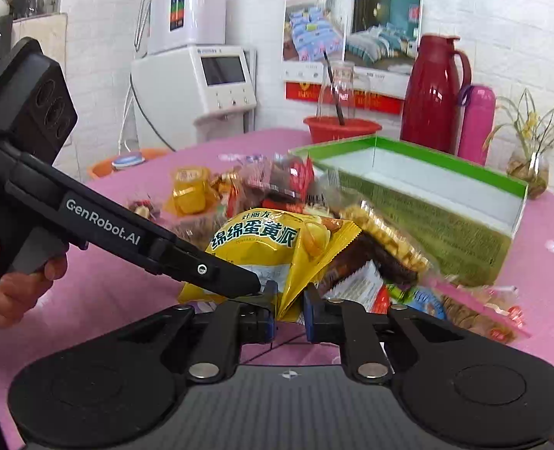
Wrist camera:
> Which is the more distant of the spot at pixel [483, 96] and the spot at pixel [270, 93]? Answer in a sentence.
The spot at pixel [270, 93] is deeper.
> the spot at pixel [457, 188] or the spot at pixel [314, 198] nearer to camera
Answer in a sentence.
I'd say the spot at pixel [314, 198].
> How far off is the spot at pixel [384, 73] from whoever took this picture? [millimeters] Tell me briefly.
Depth: 602 millimetres.
